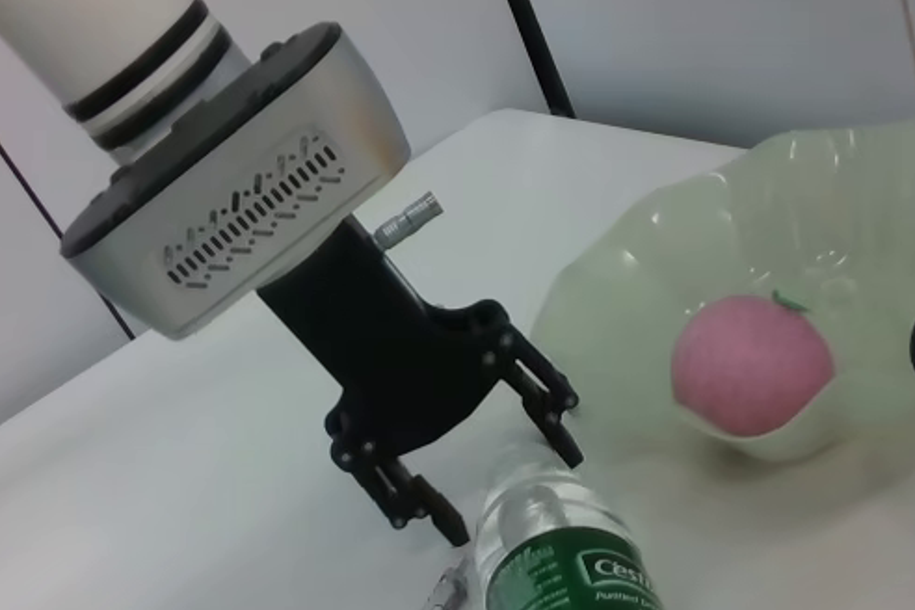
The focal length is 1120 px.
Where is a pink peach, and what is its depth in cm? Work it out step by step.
Position in the image: (742, 363)
Endpoints: (697, 415), (800, 312)
Span in pixels = √((800 - 697)² + (415 - 312)²) = 146 px
Actual span ≈ 5.7 cm
Distance from the camera = focal length · actual span / span in pixels = 1120 · 5.7 / 146 = 43.7 cm
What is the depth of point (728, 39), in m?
0.686
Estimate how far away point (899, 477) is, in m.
0.429
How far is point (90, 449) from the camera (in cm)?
74.0
